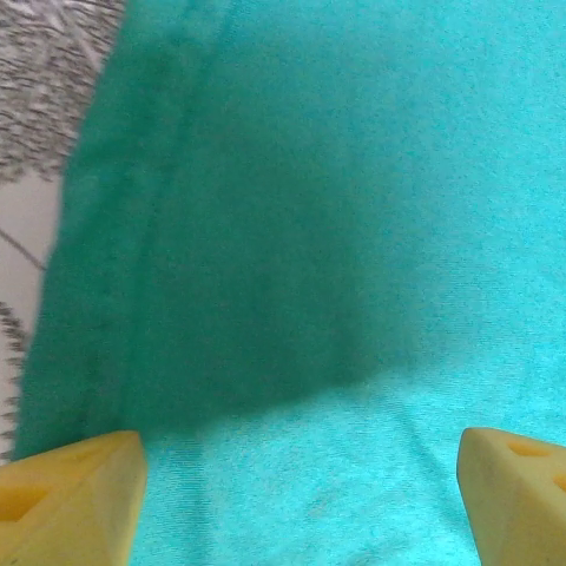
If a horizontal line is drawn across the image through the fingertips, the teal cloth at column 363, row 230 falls above it.
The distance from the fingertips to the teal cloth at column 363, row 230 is 0.05m.
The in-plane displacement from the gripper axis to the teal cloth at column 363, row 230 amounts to 0.01m to the right and 0.04m up.
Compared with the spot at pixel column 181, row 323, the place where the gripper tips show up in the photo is lower.
